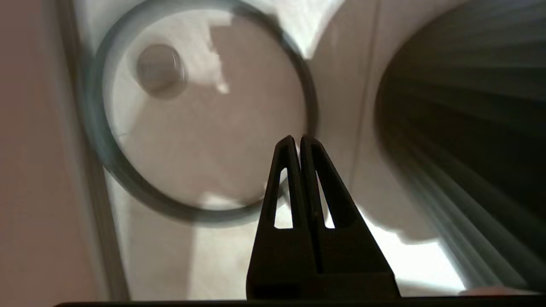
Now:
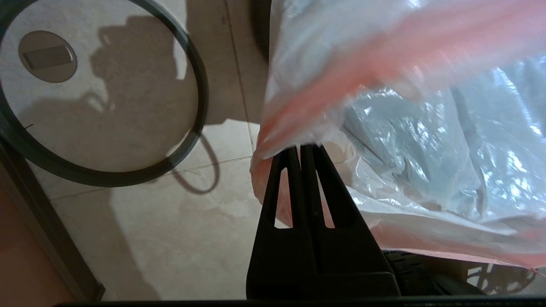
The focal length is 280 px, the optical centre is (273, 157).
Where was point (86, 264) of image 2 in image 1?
[128, 281]
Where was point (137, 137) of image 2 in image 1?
[219, 176]
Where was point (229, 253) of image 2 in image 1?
out of view
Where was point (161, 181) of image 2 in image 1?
[227, 229]
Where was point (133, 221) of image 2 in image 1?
[186, 259]
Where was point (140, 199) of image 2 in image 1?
[201, 240]
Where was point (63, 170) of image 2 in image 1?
[137, 186]
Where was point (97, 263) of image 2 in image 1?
[138, 285]
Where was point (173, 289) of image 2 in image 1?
out of view
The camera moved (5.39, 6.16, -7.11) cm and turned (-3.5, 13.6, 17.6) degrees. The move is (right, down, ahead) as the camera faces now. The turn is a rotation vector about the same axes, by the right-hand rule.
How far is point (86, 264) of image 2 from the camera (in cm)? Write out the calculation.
In image 1: (128, 281)
Lens distortion: small
Without the rotation = (128, 281) rotated by (3.5, -13.6, -17.6) degrees = (89, 331)
Shift in y = 331 - 264 = 67 px
Pixels from centre = 331 - 157 = 174 px
Depth = (focal length · move down - pixels from centre · move ahead) / shift = (280 · 6.16 - 174 · (-7.11)) / 67 = (1724.8 - (-1237.14)) / 67 = 2961.94 / 67 = 44.2 cm
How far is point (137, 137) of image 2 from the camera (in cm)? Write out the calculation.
In image 1: (219, 176)
Lens distortion: small
Without the rotation = (219, 176) rotated by (3.5, -13.6, -17.6) degrees = (153, 187)
Shift in y = 187 - 137 = 50 px
Pixels from centre = 187 - 157 = 30 px
Depth = (focal length · move down - pixels from centre · move ahead) / shift = (280 · 6.16 - 30 · (-7.11)) / 50 = (1724.8 - (-213.3)) / 50 = 1938.1 / 50 = 38.8 cm
